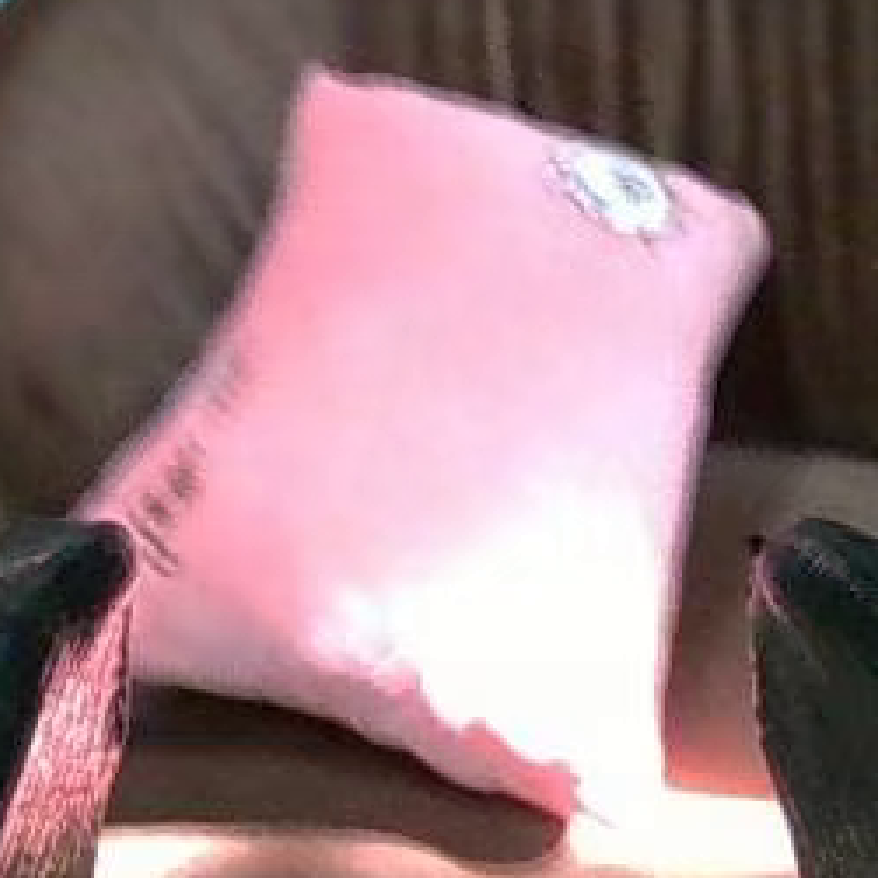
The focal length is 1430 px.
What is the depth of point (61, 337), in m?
0.752
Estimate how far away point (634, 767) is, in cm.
58.0
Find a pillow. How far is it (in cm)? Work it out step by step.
Location: (432, 428)
Opposite edges: (201, 358), (686, 517)
Size in pixels = √((686 − 201)² + (517 − 358)²) = 510 px
True size ≈ 23.8 cm
Distance = focal length × true size ÷ size in pixels = 1430 × 23.8 ÷ 510 = 66.7 cm
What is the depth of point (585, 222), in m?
0.708
